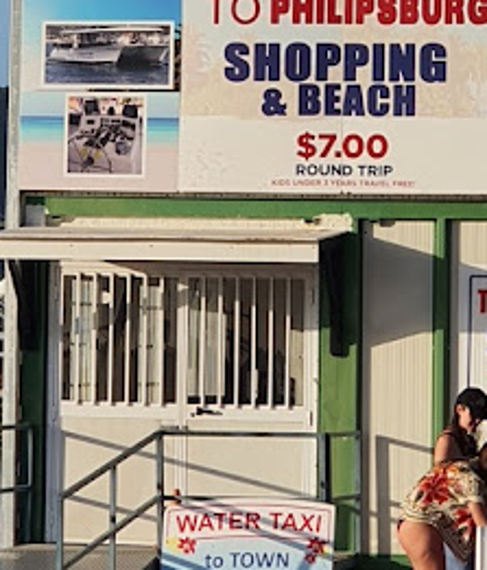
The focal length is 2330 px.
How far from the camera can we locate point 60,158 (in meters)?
17.9

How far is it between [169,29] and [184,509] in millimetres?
3683

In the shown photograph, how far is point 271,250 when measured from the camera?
16751 mm

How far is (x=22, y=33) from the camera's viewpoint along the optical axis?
1786 centimetres

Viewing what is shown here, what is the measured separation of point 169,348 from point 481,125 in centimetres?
295

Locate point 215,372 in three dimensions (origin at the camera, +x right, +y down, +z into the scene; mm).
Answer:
(-215, 662, 17838)

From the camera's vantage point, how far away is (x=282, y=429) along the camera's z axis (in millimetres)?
17656

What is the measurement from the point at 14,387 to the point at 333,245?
2763 millimetres

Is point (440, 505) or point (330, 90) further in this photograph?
point (330, 90)

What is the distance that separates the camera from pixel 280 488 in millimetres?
17625

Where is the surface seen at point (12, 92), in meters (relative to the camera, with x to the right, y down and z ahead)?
(-1.80, -1.49, 18.13)

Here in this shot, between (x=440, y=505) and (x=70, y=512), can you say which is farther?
(x=70, y=512)

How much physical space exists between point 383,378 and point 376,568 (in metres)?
1.40

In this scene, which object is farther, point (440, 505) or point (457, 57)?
point (457, 57)

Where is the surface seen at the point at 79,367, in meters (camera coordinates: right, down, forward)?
(-1.25, 0.63, 18.02)

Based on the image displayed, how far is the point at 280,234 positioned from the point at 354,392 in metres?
1.37

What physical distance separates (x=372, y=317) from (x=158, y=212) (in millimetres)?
1823

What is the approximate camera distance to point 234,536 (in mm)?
16308

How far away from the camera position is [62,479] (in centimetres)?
1792

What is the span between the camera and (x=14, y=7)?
704 inches

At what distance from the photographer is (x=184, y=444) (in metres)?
17.7
